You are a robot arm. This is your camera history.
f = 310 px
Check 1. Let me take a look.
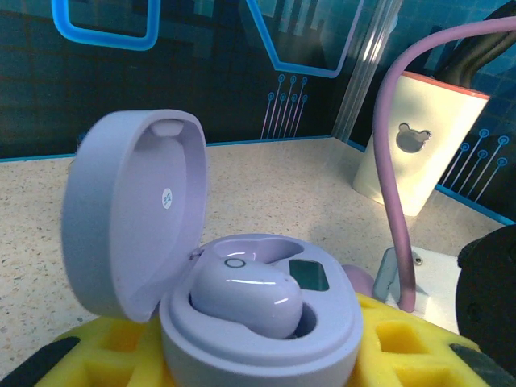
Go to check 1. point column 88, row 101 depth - 44.7 cm
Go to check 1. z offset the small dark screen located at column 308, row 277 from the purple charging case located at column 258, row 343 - 2.3 cm
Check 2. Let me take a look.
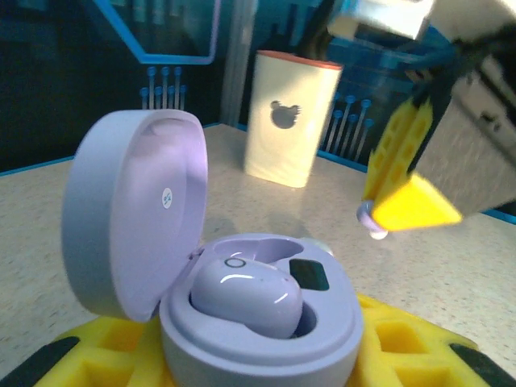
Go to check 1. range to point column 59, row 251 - 27.9 cm
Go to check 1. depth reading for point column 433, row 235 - 47.1 cm
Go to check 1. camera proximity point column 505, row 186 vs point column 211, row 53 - point column 211, row 53
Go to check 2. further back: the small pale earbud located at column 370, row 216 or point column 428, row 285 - point column 428, row 285
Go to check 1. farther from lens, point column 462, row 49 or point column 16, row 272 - point column 462, row 49
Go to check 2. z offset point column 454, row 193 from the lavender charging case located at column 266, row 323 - 9.0 cm
